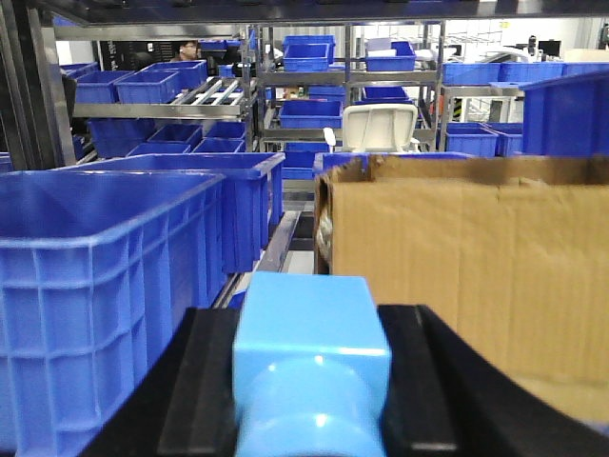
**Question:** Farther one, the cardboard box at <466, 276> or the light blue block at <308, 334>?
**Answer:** the cardboard box

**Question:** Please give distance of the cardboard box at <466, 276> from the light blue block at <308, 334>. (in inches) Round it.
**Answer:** around 13 in

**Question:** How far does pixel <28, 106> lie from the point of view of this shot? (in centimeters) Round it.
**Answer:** around 91 cm

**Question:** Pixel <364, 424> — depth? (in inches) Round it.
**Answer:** around 3 in

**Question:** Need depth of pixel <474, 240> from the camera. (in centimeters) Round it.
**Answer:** around 39 cm

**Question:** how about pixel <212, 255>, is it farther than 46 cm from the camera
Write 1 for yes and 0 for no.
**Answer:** 1

